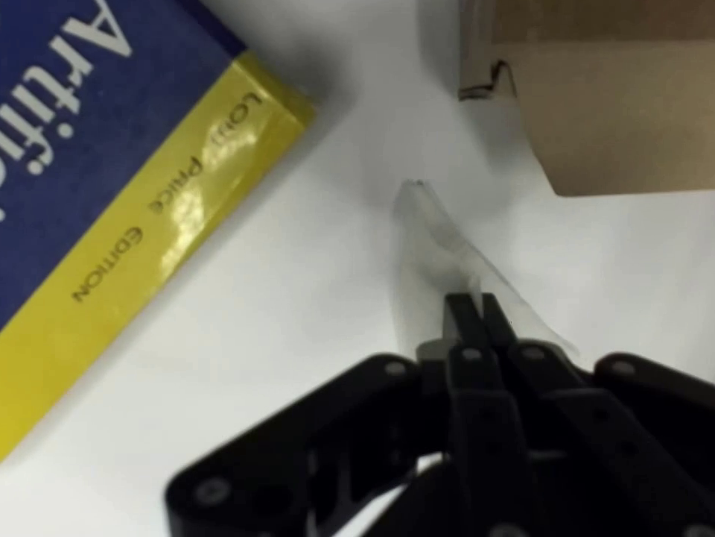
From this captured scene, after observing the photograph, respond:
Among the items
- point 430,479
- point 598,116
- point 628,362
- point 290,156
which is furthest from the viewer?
point 290,156

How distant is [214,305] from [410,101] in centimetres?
10.1

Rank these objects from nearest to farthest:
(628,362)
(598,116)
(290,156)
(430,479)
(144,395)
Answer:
(430,479) → (628,362) → (598,116) → (290,156) → (144,395)

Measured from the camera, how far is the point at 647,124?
0.474ft

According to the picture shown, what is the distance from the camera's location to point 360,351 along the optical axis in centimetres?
21.1

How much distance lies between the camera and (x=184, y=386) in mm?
210

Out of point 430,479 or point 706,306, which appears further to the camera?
point 706,306

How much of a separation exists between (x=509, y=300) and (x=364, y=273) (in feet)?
0.17

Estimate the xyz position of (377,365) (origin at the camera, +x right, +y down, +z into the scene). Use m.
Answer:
(0.004, 0.021, 0.120)

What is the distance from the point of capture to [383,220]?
0.648ft

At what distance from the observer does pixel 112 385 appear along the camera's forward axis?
8.18 inches

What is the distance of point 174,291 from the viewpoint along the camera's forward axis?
0.20m

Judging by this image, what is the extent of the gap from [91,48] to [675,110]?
148 millimetres

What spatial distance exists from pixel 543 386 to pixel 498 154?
10.5cm

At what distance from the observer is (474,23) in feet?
0.52

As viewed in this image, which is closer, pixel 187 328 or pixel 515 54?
pixel 515 54

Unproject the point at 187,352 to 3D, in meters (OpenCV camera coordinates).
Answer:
(-0.064, 0.031, 0.206)

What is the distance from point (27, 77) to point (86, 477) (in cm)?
15.6

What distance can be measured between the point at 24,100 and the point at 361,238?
109mm

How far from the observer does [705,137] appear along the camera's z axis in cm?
14.6

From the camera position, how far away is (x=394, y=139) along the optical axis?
190 millimetres

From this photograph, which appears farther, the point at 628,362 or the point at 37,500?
the point at 37,500

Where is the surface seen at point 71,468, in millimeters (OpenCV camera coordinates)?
(-112, 78, 216)
